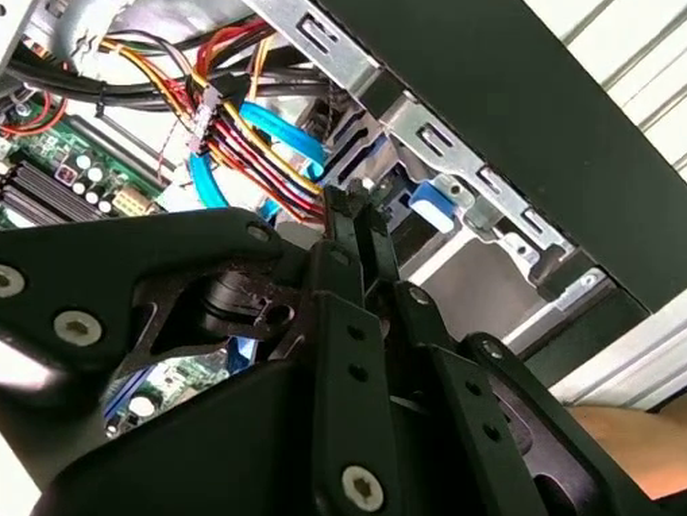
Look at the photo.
* **lens-to-point at <637, 27> distance (centimetres):** 32.0
* **the point at <550, 233> vs the point at <394, 368> farther:** point at <550, 233>
* **direct distance the point at <277, 339>–the point at <85, 20> (centimetres):** 21.0
* **sensor-to-point at <64, 30> distance (centimetres):** 24.3
